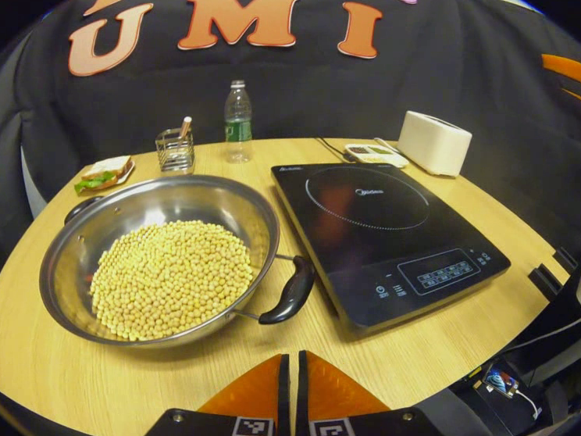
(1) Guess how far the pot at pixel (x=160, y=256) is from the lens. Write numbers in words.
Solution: Twenty-eight centimetres.
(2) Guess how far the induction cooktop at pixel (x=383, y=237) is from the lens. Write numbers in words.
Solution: Twenty-eight centimetres.
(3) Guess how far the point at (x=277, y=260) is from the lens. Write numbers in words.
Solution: Thirty centimetres.
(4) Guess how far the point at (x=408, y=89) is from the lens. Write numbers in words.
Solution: Seventy-three centimetres.
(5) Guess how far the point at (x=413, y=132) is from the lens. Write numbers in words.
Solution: Sixty centimetres.
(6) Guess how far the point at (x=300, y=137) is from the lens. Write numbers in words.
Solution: Eighty-four centimetres.
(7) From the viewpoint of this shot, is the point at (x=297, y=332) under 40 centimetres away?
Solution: Yes.
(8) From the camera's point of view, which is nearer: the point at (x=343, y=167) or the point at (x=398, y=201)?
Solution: The point at (x=398, y=201).
